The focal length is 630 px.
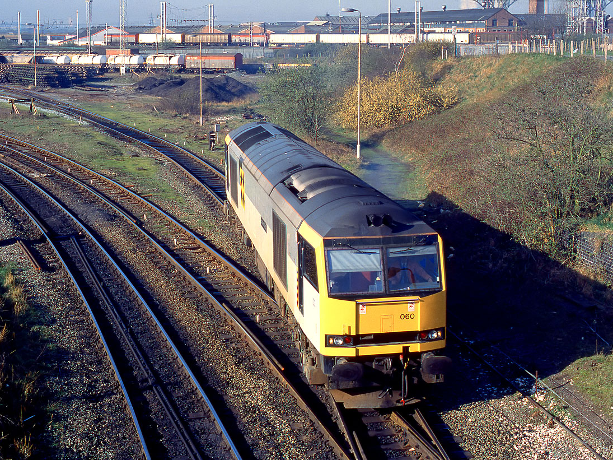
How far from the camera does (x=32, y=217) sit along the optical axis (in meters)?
20.9

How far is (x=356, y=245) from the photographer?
9381mm

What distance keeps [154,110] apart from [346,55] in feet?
52.1

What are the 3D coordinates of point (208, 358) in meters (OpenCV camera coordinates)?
(-1.84, 2.42, 11.84)

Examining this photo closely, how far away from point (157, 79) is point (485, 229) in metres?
54.3

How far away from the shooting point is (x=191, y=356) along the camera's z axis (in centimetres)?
1194

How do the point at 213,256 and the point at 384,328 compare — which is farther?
the point at 213,256

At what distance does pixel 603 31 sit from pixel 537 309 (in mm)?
64906

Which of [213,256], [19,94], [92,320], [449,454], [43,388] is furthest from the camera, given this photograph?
[19,94]

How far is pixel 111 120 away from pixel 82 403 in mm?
35228

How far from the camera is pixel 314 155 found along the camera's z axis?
48.4 feet

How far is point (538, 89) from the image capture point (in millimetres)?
17439

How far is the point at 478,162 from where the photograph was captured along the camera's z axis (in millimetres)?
21518

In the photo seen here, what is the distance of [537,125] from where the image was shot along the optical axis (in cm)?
1672

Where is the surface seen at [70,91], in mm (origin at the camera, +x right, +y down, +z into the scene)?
(-23240, -13691, 62084)

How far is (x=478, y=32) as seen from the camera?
79.3 m

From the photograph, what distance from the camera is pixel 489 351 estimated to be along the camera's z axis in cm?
1220

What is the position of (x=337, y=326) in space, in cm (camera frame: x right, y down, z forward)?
(46, 140, 916)

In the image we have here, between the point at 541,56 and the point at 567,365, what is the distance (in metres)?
32.7

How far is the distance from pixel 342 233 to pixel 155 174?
19.7 metres

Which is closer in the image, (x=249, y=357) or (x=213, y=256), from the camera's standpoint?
(x=249, y=357)

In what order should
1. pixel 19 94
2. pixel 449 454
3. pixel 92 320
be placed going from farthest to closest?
pixel 19 94
pixel 92 320
pixel 449 454

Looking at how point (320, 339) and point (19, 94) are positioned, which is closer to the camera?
point (320, 339)
